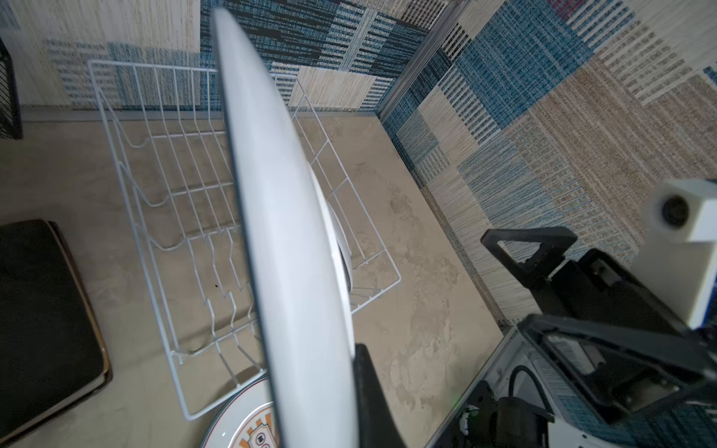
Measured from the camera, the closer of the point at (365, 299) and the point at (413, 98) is the point at (365, 299).
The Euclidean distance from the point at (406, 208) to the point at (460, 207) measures 17.9 cm.
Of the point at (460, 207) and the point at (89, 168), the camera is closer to the point at (89, 168).
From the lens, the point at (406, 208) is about 70.1 cm away.
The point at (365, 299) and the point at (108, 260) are 42.0 cm apart.
